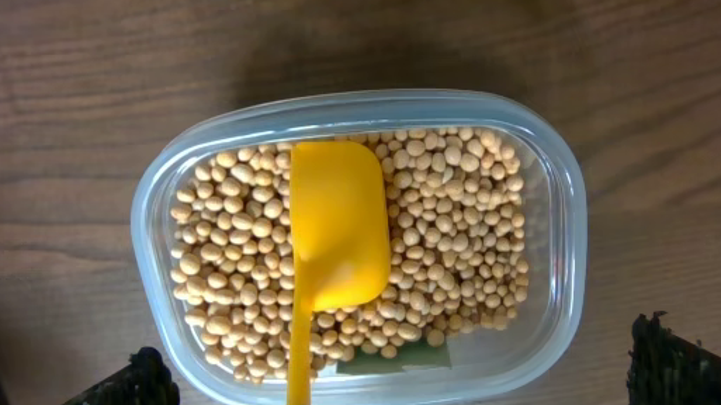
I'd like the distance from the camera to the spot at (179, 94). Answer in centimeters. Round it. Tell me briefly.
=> 22 centimetres or so.
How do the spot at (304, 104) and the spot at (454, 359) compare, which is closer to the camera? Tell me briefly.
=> The spot at (304, 104) is nearer the lens.
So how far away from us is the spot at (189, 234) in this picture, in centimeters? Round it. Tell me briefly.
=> Somewhere near 17 centimetres.
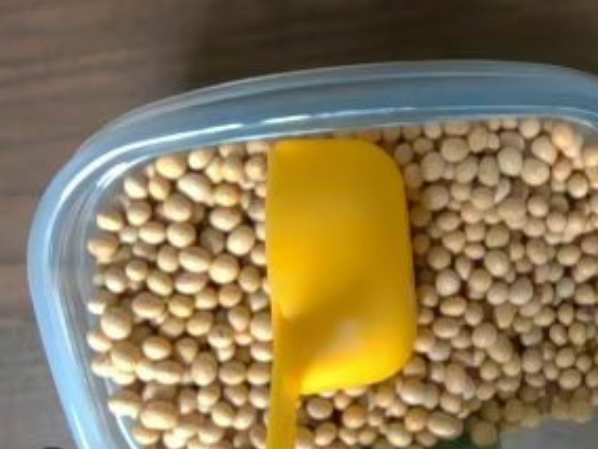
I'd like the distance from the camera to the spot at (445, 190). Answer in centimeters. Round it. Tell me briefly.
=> 17 centimetres or so.
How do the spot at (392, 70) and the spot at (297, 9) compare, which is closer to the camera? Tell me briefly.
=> The spot at (392, 70) is nearer the lens.
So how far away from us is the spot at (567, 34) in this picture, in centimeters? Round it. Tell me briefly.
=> Somewhere near 20 centimetres.
